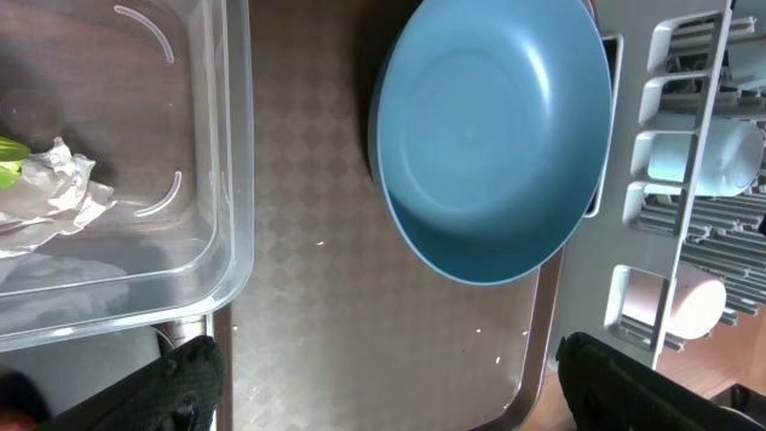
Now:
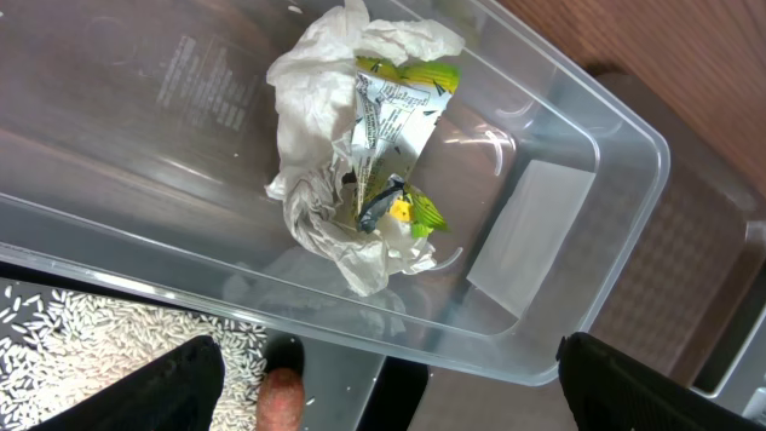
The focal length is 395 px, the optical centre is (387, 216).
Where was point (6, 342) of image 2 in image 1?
out of view
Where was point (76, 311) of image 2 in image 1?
out of view
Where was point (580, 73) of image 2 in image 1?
out of view
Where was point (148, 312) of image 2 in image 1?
out of view
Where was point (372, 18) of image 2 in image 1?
out of view
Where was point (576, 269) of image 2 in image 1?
[225, 137]
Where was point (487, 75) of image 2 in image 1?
out of view
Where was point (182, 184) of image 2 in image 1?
out of view
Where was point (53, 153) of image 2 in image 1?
out of view
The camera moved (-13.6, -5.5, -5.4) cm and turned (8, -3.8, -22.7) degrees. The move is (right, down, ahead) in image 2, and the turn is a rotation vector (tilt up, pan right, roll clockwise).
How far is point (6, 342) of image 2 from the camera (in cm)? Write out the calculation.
Match in image 1: out of view, so can't triangulate
Depth ≈ 19.2 cm
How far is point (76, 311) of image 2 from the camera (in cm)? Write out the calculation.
Match in image 1: out of view, so can't triangulate
Depth ≈ 19.9 cm
